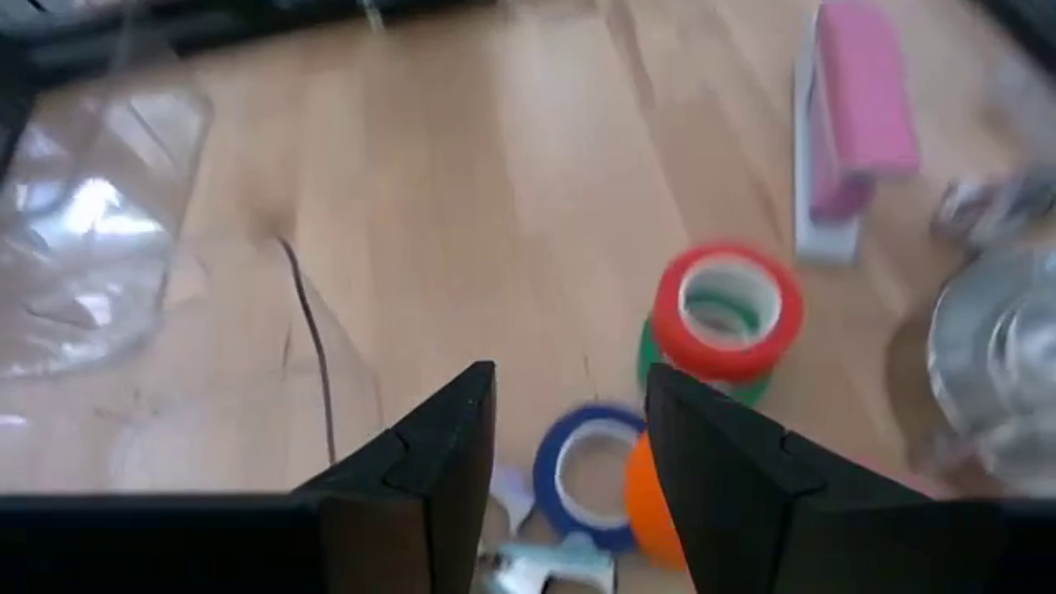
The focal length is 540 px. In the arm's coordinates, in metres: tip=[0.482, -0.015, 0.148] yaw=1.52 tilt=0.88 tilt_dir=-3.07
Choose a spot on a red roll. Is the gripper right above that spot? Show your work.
Red roll: at (723, 269)
Where the gripper would land: (597, 502)
Gap right in the picture ≈ 0.062 m
Gap up in the picture ≈ 0.091 m
Picture right, in the arm's axes = (cos(yaw), sin(yaw)) = (cos(1.52), sin(1.52)) = (0.051, 0.999)
Picture up, in the arm's axes = (-sin(yaw), cos(yaw)) = (-0.999, 0.051)
Move = gap right × picture right + gap up × picture up = 0.062 × (0.051, 0.999) + 0.091 × (-0.999, 0.051) = (-0.088, 0.067) m
Goal = tip + move = (0.482, -0.015) + (-0.088, 0.067) = (0.394, 0.052) m
Distance to move = √((-0.088)² + 0.067²) = 0.111 m
Lined up (within 0.02 m)? 0.111 ≥ 0.02, so no
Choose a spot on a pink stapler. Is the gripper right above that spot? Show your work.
Pink stapler: at (855, 134)
Where the gripper would land: (597, 502)
Gap right in the picture ≈ 0.125 m
Gap up in the picture ≈ 0.144 m
Picture right, in the arm's axes = (cos(yaw), sin(yaw)) = (cos(1.52), sin(1.52)) = (0.051, 0.999)
Picture up, in the arm's axes = (-sin(yaw), cos(yaw)) = (-0.999, 0.051)
Move = gap right × picture right + gap up × picture up = 0.125 × (0.051, 0.999) + 0.144 × (-0.999, 0.051) = (-0.137, 0.132) m
Goal = tip + move = (0.482, -0.015) + (-0.137, 0.132) = (0.345, 0.117) m
Distance to move = √((-0.137)² + 0.132²) = 0.190 m
Lined up (within 0.02 m)? 0.190 ≥ 0.02, so no
